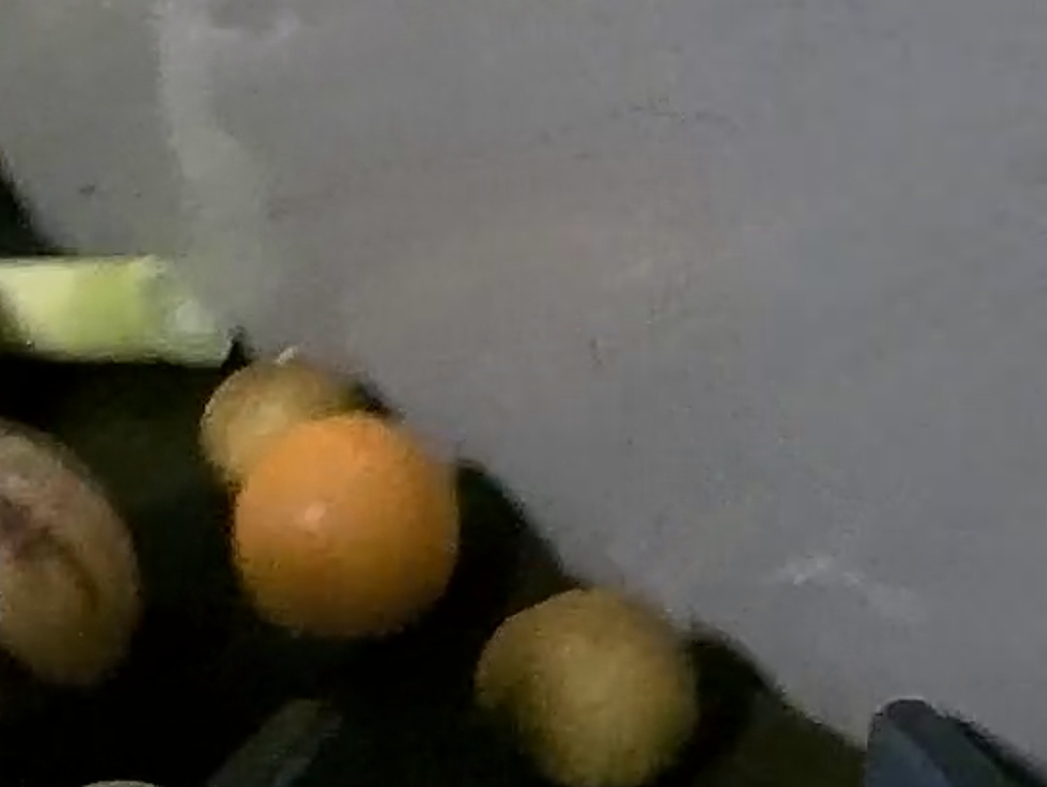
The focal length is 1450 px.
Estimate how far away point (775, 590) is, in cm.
17.6
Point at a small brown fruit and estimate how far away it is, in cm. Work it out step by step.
Pixel: (592, 689)
Opposite edges: (524, 607), (672, 770)
Size in pixels = √((672 - 524)² + (770 - 607)²) = 220 px
Actual size ≈ 2.7 cm
Distance = focal length · actual size / size in pixels = 1450 · 2.7 / 220 = 17.8 cm
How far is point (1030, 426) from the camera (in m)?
0.121
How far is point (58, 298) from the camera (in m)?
0.276
